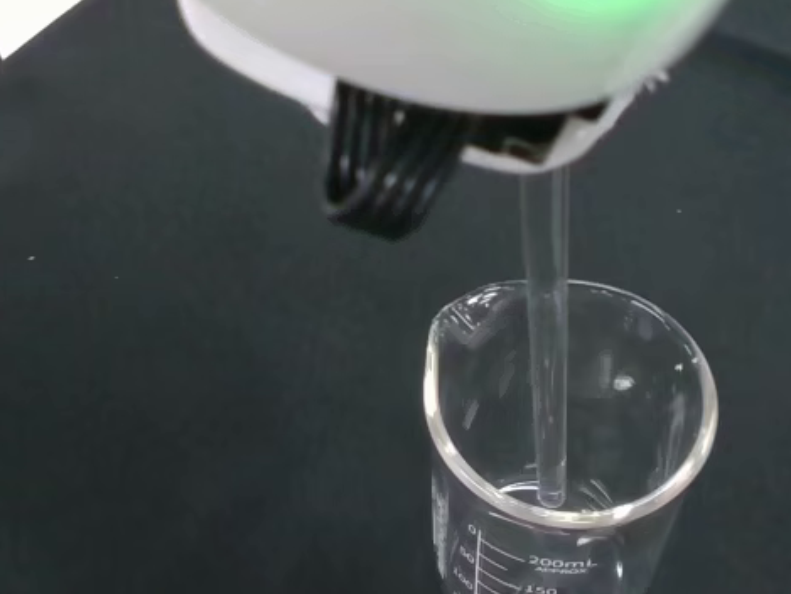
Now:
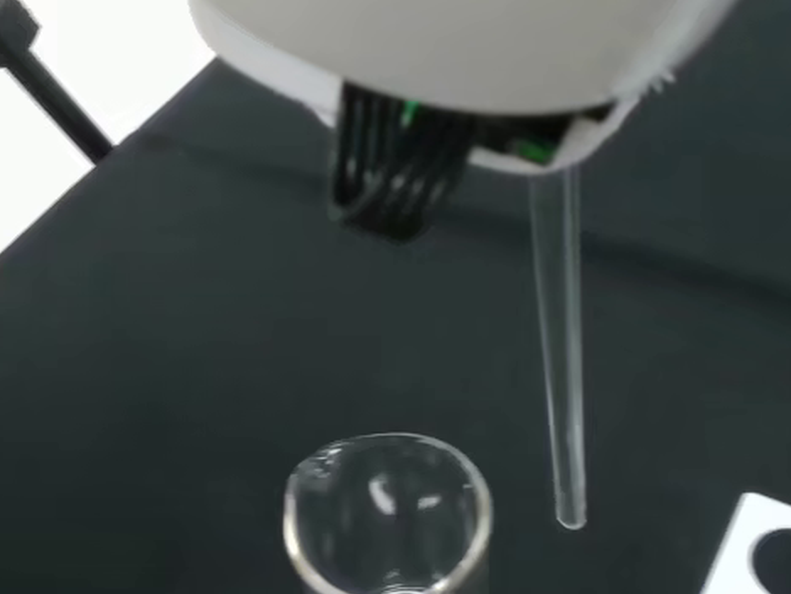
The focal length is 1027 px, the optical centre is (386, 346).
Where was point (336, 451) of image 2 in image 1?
[490, 296]
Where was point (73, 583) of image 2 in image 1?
[125, 418]
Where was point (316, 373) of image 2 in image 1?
[443, 199]
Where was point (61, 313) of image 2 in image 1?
[135, 89]
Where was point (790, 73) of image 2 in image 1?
out of view
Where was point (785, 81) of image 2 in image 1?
out of view
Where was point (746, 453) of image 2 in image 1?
out of view
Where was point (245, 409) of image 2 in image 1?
[351, 233]
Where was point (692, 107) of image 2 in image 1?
out of view
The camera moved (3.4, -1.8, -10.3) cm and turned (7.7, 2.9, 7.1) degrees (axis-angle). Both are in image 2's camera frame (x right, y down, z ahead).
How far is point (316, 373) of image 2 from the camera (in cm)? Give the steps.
Same point in image 1: (443, 199)
Lens distortion: small
With the camera's turn undone = (443, 199) rotated by (-7.7, -2.9, -7.1) degrees = (381, 335)
Parallax in x = 381 - 316 = 65 px
Pixels from centre = 381 - 386 = -5 px
Depth = (focal length * move right - pixels from centre * move ahead) / parallax = (1027 * 3.4 - (-5) * (-10.3)) / 65 = (3491.8 - 51.5) / 65 = 3440.3 / 65 = 52.9 cm
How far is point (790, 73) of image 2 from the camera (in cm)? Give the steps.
Same point in image 1: out of view, so can't triangulate
Depth by eye ~ 66.4 cm
